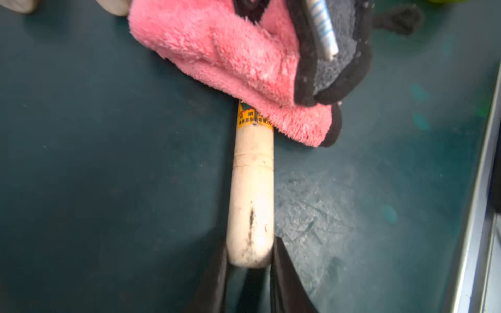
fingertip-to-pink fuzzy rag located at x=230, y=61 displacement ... Left by 1cm / up by 9cm / forward by 3cm
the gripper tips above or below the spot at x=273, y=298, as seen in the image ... Above
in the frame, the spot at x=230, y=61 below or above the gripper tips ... Above
